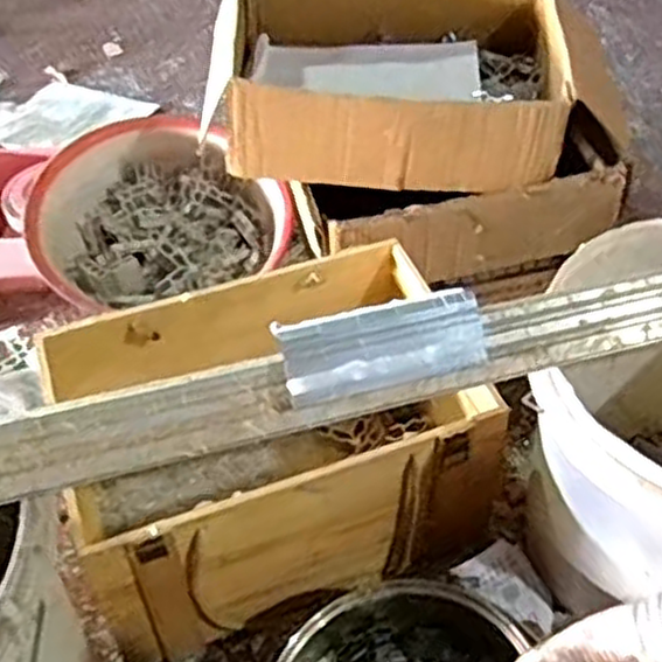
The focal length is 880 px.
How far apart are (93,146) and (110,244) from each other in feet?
0.518

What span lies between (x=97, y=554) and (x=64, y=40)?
1.265m

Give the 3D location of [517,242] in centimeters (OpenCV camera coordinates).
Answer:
(22.6, -10.8, 105.3)

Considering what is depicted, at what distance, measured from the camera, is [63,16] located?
69.72 inches

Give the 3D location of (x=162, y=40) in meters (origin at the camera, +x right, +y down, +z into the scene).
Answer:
(-0.313, -0.547, 1.683)

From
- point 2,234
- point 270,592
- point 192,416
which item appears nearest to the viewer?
point 192,416

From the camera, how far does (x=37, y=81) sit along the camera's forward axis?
159.2 cm

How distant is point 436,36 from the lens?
3.801 ft

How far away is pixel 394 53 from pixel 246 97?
0.980ft

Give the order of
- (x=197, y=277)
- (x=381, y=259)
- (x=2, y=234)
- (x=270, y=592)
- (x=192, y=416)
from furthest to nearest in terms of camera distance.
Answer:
(x=2, y=234)
(x=197, y=277)
(x=381, y=259)
(x=270, y=592)
(x=192, y=416)

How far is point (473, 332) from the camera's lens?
625 millimetres

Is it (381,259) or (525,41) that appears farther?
(525,41)

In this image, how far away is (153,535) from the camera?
71.5cm

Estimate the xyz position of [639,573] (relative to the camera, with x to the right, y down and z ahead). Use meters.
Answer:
(0.255, 0.201, 0.717)

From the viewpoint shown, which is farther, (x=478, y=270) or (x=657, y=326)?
(x=478, y=270)

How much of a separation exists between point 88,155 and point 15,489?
2.159 feet

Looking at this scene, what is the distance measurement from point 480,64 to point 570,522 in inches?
25.61

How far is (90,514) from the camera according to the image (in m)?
0.948

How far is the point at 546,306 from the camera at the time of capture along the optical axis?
2.148 ft

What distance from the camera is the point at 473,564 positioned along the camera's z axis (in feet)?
2.679

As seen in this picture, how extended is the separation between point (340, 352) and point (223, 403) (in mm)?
87

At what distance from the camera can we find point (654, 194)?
133.6 cm
